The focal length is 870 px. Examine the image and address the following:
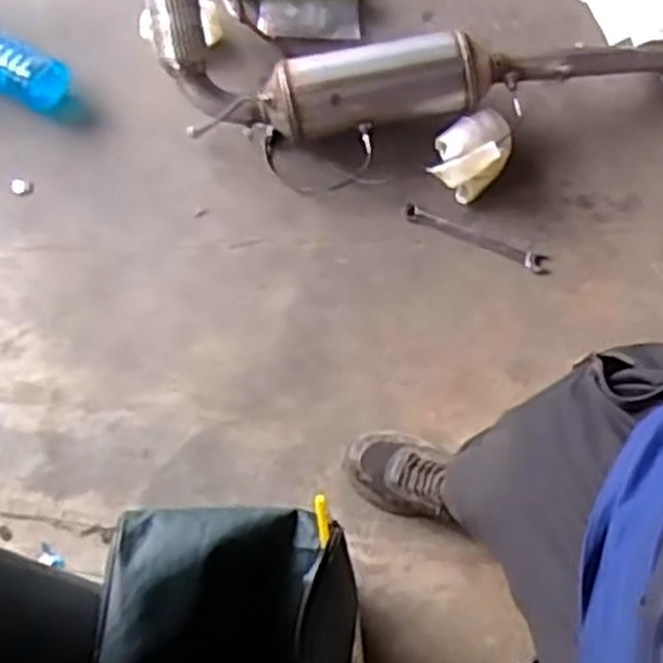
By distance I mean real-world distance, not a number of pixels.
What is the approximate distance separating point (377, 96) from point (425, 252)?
28.2 centimetres

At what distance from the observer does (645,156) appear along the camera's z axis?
147.7cm

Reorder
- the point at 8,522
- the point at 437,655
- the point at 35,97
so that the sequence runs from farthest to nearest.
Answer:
the point at 35,97
the point at 8,522
the point at 437,655

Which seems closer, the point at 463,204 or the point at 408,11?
the point at 463,204

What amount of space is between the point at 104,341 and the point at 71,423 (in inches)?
5.25

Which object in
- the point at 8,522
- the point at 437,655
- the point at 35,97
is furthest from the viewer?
the point at 35,97

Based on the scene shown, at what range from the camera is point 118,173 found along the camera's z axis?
5.153 ft

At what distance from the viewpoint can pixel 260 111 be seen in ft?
4.977

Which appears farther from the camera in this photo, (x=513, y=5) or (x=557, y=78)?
(x=513, y=5)

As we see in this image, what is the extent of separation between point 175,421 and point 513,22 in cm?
99.2

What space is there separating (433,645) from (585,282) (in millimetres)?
606

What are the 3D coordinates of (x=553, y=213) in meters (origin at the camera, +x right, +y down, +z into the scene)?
(0.389, -0.206, 1.470)

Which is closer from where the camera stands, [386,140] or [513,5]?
[386,140]

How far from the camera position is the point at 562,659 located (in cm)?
55.2

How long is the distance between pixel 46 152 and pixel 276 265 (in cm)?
44.9

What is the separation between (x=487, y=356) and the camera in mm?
1388

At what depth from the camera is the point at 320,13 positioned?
5.673ft

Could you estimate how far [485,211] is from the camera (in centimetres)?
148.7

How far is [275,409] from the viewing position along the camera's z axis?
139.4cm

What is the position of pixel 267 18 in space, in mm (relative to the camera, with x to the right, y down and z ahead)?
(-123, -623, 1722)

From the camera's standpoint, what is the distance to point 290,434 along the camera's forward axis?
1386 mm

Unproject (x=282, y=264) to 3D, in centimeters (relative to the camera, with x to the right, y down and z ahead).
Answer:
(-7.7, -12.0, 153.4)

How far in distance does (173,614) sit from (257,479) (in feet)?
1.738
